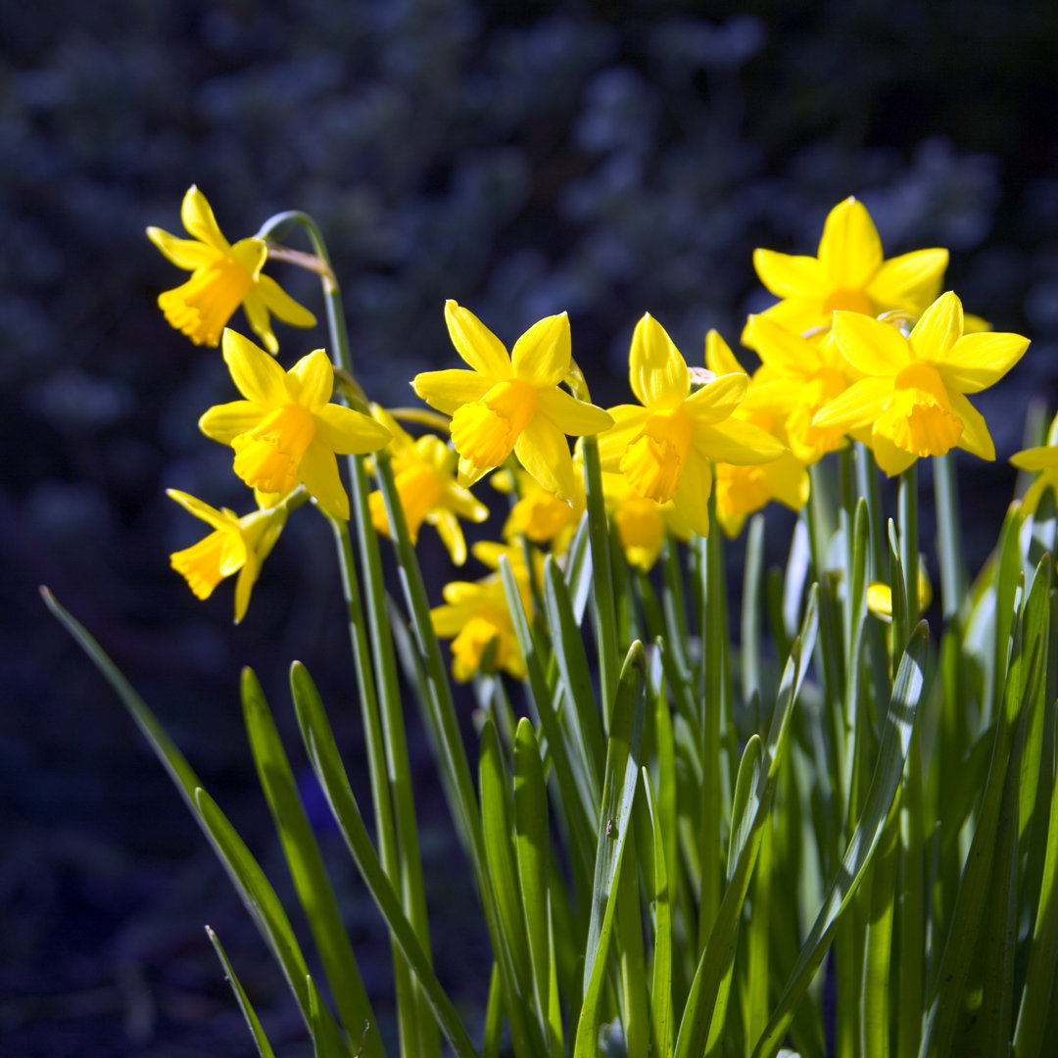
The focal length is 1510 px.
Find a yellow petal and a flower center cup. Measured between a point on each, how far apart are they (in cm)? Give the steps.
Yellow petal: pixel (980, 360), depth ≈ 38.4 cm
Flower center cup: pixel (658, 455), depth ≈ 38.1 cm
Gap across the image ≈ 8.6 cm
Depth gap = 38.4 - 38.1 = 0.3 cm
Straight-line distance = √(gap across the image² + depth gap²) = √(8.6² + 0.3²) = 8.6 cm
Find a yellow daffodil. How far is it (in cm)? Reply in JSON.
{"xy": [679, 427], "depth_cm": 38.5}
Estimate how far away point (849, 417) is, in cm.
38.5
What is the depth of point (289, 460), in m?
0.391
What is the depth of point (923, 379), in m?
0.382
